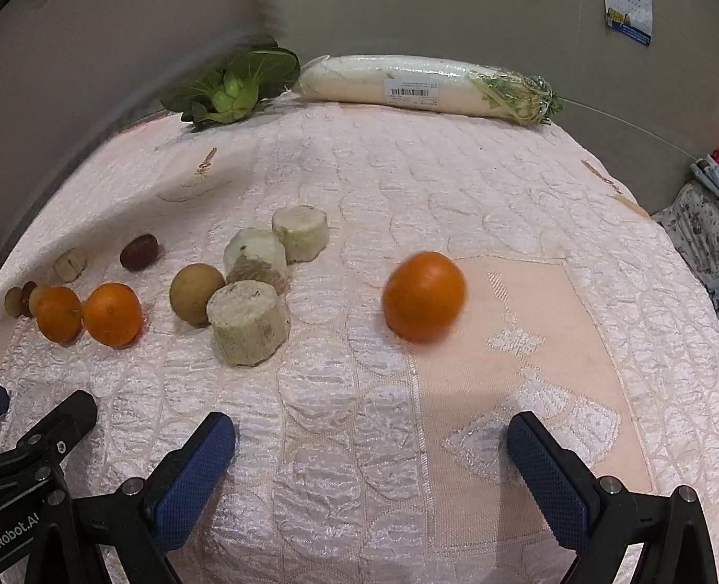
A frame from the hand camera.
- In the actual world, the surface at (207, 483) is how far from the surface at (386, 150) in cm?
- Looks like 26.2 cm.
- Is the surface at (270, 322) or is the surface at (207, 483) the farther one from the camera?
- I think the surface at (270, 322).
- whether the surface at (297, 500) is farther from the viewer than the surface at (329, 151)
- No.
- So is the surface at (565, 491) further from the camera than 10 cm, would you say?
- No.
